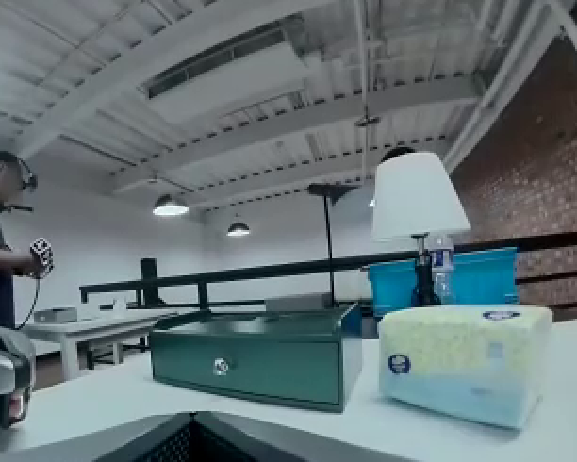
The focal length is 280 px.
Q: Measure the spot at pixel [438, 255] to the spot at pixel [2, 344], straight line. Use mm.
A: 829
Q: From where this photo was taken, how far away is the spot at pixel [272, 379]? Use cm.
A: 27.1
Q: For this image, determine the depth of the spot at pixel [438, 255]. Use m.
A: 0.718
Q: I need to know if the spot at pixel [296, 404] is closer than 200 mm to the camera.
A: No
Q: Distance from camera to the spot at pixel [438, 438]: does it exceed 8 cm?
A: Yes
